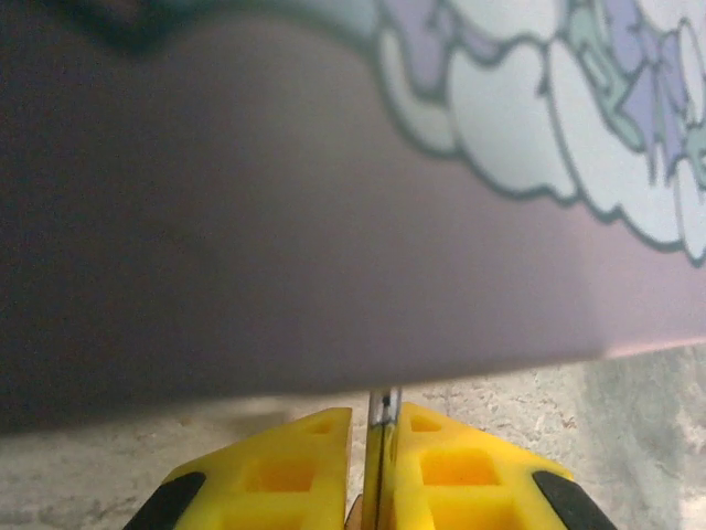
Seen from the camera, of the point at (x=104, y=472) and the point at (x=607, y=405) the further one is the point at (x=607, y=405).
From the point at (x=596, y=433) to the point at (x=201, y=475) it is nineteen centimetres.
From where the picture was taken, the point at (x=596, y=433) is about nineteen centimetres away.
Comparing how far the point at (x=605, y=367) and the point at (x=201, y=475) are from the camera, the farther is the point at (x=605, y=367).
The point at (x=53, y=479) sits seven centimetres from the camera.
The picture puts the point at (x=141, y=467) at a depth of eight centimetres.
